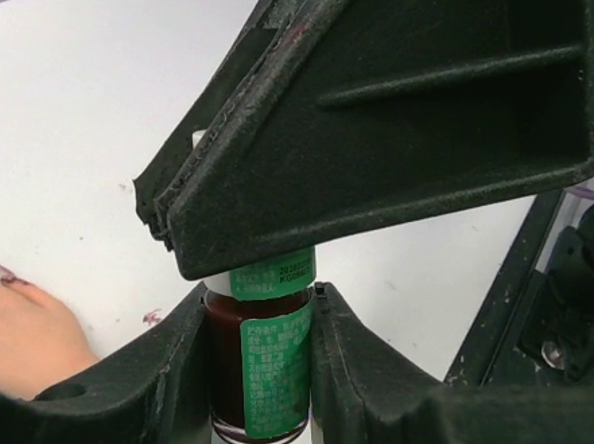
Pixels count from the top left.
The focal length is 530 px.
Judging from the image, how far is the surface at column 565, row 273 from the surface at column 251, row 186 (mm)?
525 mm

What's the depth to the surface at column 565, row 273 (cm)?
53.0 cm

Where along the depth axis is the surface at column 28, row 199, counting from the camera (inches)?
19.6 in

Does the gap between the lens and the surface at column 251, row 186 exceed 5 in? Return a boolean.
false

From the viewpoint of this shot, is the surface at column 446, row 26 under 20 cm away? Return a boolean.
true

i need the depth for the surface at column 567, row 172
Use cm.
9.9 cm

